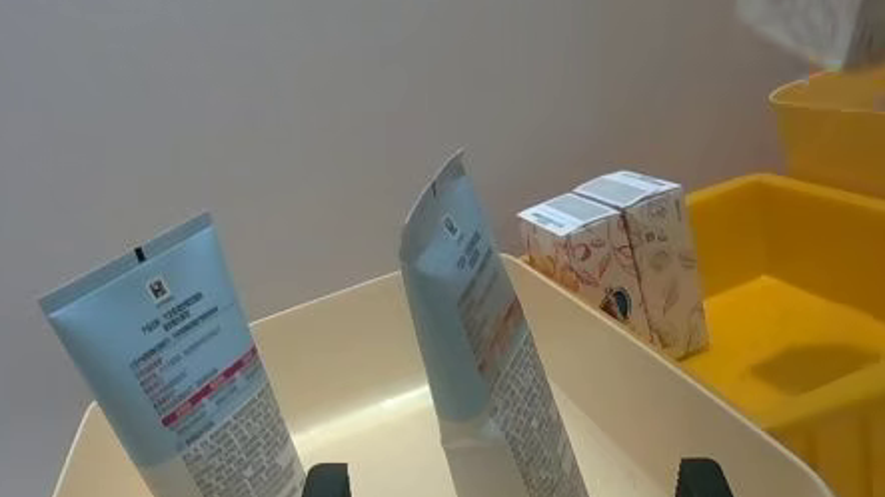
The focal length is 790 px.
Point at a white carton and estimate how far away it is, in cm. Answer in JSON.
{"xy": [652, 204], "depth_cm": 40.6}
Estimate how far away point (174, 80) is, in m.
0.413
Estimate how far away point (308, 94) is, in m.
0.436
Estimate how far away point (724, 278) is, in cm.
51.1
